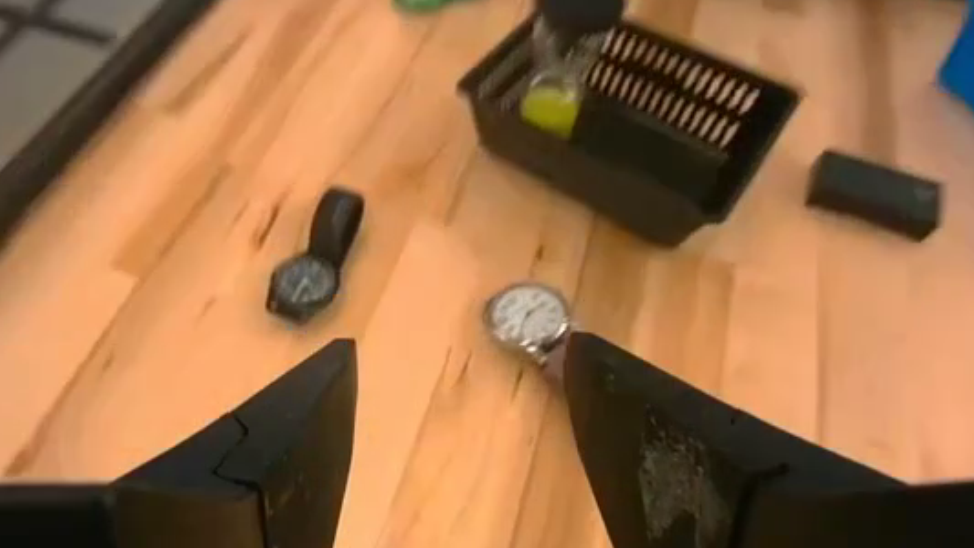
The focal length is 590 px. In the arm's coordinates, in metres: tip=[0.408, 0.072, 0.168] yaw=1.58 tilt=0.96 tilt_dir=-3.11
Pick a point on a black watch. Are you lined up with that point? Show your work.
Black watch: at (311, 269)
Where the gripper would land if lowered straight down: (455, 538)
Error right in the picture ≈ -0.071 m
Error up in the picture ≈ 0.127 m
Picture right, in the arm's axes = (cos(yaw), sin(yaw)) = (cos(1.58), sin(1.58)) = (-0.009, 1.000)
Picture up, in the arm's axes = (-sin(yaw), cos(yaw)) = (-1.000, -0.009)
Move = error right × picture right + error up × picture up = -0.071 × (-0.009, 1.000) + 0.127 × (-1.000, -0.009) = (-0.126, -0.072) m
New position = tip + move = (0.408, 0.072) + (-0.126, -0.072) = (0.282, 0.000) m
Distance to move = √((-0.126)² + (-0.072)²) = 0.145 m
Lined up (within 0.02 m)? 0.145 ≥ 0.02, so no
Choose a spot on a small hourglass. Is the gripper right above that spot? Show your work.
Small hourglass: at (567, 41)
Where the gripper would land if lowered straight down: (455, 538)
Error right in the picture ≈ 0.065 m
Error up in the picture ≈ 0.215 m
Picture right, in the arm's axes = (cos(yaw), sin(yaw)) = (cos(1.58), sin(1.58)) = (-0.009, 1.000)
Picture up, in the arm's axes = (-sin(yaw), cos(yaw)) = (-1.000, -0.009)
Move = error right × picture right + error up × picture up = 0.065 × (-0.009, 1.000) + 0.215 × (-1.000, -0.009) = (-0.216, 0.063) m
New position = tip + move = (0.408, 0.072) + (-0.216, 0.063) = (0.192, 0.135) m
Distance to move = √((-0.216)² + 0.063²) = 0.225 m
Lined up (within 0.02 m)? 0.225 ≥ 0.02, so no
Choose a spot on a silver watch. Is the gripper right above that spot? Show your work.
Silver watch: at (529, 316)
Where the gripper would land if lowered straight down: (455, 538)
Error right in the picture ≈ 0.040 m
Error up in the picture ≈ 0.097 m
Picture right, in the arm's axes = (cos(yaw), sin(yaw)) = (cos(1.58), sin(1.58)) = (-0.009, 1.000)
Picture up, in the arm's axes = (-sin(yaw), cos(yaw)) = (-1.000, -0.009)
Move = error right × picture right + error up × picture up = 0.040 × (-0.009, 1.000) + 0.097 × (-1.000, -0.009) = (-0.097, 0.039) m
New position = tip + move = (0.408, 0.072) + (-0.097, 0.039) = (0.311, 0.111) m
Distance to move = √((-0.097)² + 0.039²) = 0.105 m
Lined up (within 0.02 m)? 0.105 ≥ 0.02, so no
